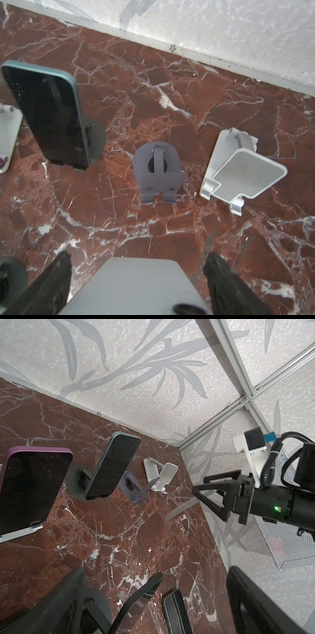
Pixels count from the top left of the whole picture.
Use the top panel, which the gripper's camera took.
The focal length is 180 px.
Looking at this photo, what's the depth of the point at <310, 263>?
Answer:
310 millimeters
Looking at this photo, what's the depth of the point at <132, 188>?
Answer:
297 millimeters
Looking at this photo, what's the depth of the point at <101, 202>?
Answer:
285 millimeters
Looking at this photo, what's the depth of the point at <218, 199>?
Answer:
312 millimeters
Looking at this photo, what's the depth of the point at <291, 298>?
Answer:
294 millimeters
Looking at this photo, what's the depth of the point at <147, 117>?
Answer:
329 millimeters
